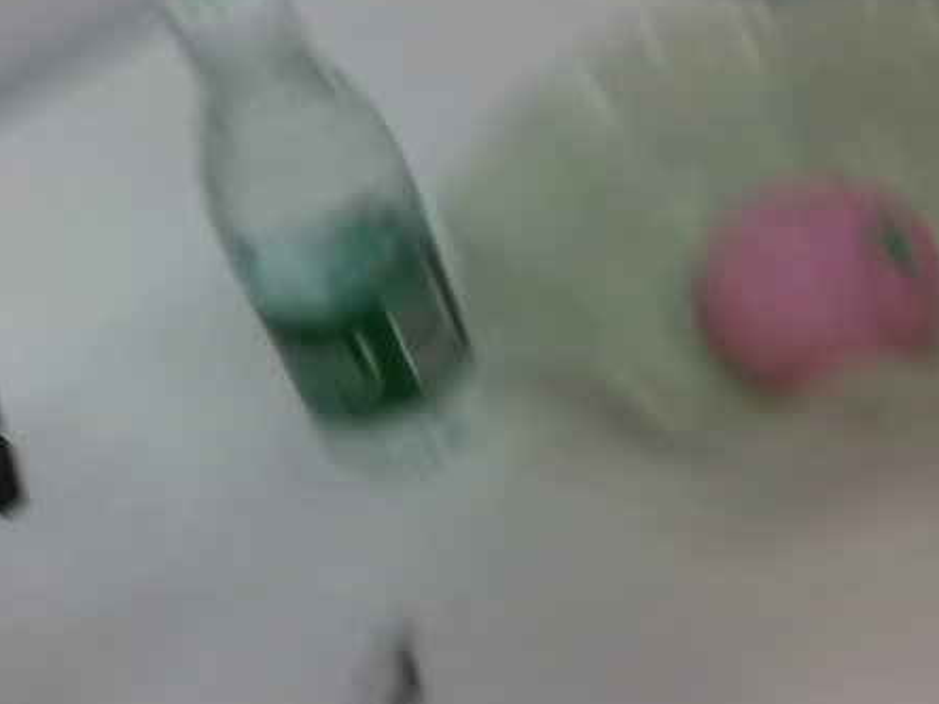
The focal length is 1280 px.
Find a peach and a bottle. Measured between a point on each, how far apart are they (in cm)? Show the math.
Peach: at (819, 280), depth ≈ 34.4 cm
Bottle: at (333, 227), depth ≈ 35.2 cm
Offset across the image ≈ 13.0 cm
Depth offset = 35.2 - 34.4 = 0.8 cm
Total distance = sqrt(offset across the image^2 + depth offset^2) = sqrt(13.0^2 + 0.8^2) = 13.0 cm
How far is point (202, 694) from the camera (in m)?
0.377
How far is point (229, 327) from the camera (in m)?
0.510
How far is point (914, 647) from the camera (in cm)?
31.0
